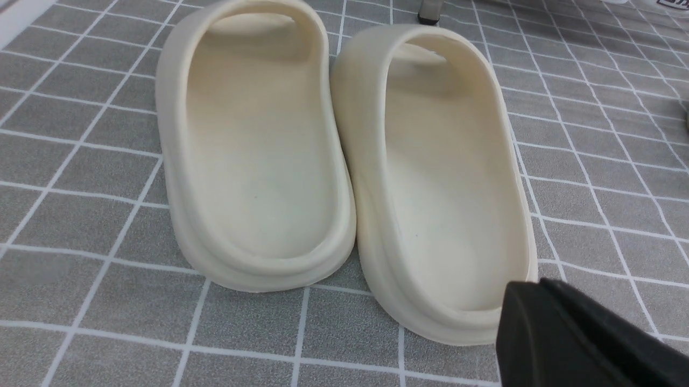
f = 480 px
The depth of pixel (518, 44) is 496 mm.
The distance separating pixel (381, 362) and pixel (437, 73) is roughly 195 mm.
Checking pixel (271, 105) against pixel (381, 362), the one with less depth is pixel (381, 362).
Pixel (437, 73) appears at a camera distance of 325 mm.
In camera coordinates, pixel (286, 202) has a depth of 256 mm.
The camera depth at pixel (476, 228) is 268 mm.
Measured from the camera, pixel (14, 138) is 283 mm away.
